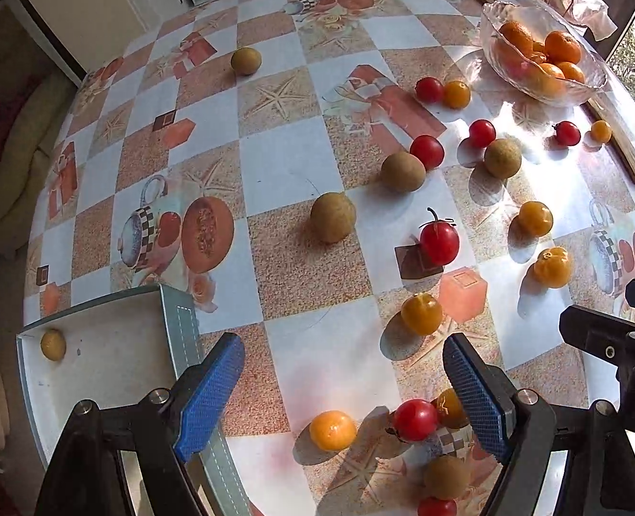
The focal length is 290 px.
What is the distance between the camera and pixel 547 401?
123 millimetres

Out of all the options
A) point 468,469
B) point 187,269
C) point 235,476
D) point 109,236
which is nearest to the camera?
point 468,469

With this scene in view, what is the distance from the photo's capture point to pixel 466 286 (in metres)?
0.151

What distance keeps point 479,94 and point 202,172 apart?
0.224m

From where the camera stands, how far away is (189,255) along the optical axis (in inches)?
7.22

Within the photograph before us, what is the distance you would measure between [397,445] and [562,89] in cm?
27.1

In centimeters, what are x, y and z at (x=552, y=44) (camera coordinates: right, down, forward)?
(20.8, -19.8, 14.8)

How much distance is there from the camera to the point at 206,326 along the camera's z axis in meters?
0.170

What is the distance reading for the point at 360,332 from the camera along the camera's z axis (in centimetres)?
15.5

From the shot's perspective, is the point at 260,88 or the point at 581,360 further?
the point at 260,88

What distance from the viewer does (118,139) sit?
234mm

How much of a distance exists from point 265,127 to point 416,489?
10.25 inches

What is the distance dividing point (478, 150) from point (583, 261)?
0.356 ft

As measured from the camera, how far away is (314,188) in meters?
0.181

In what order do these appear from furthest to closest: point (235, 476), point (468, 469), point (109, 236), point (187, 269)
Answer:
point (109, 236) → point (187, 269) → point (235, 476) → point (468, 469)

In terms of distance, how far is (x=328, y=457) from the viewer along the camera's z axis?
0.139m

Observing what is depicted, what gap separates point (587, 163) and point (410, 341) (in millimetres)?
207

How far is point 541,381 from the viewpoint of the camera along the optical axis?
0.127 metres

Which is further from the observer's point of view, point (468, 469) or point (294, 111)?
point (294, 111)

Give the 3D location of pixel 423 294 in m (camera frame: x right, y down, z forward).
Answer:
(0.053, 0.018, 0.139)

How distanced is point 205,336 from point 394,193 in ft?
0.477

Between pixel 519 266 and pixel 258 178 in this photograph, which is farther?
pixel 258 178

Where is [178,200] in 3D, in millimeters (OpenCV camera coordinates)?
(-103, -42, 196)
